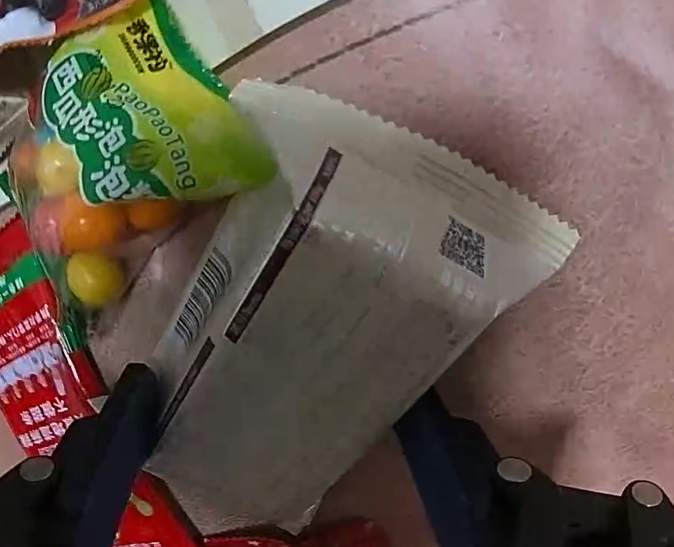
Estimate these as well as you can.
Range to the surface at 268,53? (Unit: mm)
89 millimetres
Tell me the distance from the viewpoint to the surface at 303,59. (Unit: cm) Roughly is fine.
9 centimetres
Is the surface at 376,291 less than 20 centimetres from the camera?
yep
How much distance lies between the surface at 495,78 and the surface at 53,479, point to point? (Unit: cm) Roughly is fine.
10 centimetres
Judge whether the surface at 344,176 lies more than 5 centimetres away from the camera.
yep
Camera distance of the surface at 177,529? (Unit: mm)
125 millimetres
